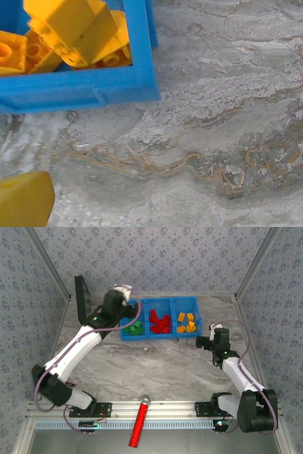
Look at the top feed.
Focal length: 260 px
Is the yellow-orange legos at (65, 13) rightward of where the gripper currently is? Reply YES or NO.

NO

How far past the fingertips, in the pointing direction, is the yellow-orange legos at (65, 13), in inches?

3.4

